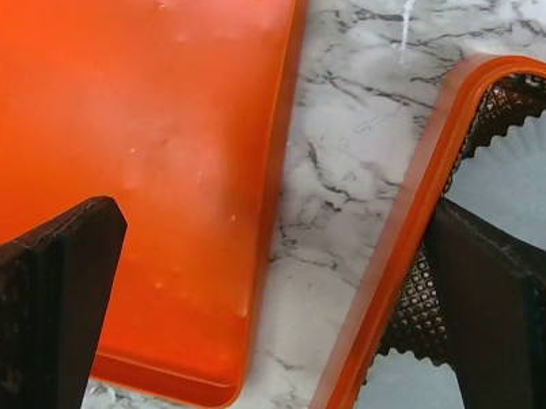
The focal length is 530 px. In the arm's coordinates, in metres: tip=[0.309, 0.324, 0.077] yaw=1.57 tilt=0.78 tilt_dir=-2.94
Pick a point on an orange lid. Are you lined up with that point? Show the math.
Orange lid: at (74, 31)
Going straight down, the gripper lands at: (303, 174)
Offset right in the picture ≈ -0.092 m
Offset up in the picture ≈ 0.057 m
Picture right, in the arm's axes = (cos(yaw), sin(yaw)) = (cos(1.57), sin(1.57)) = (0.001, 1.000)
Picture up, in the arm's axes = (-sin(yaw), cos(yaw)) = (-1.000, 0.001)
Move = offset right × picture right + offset up × picture up = -0.092 × (0.001, 1.000) + 0.057 × (-1.000, 0.001) = (-0.057, -0.092) m
New position = tip + move = (0.309, 0.324) + (-0.057, -0.092) = (0.252, 0.232) m
Distance to move = √((-0.057)² + (-0.092)²) = 0.108 m
Lined up (within 0.02 m)? 0.108 ≥ 0.02, so no
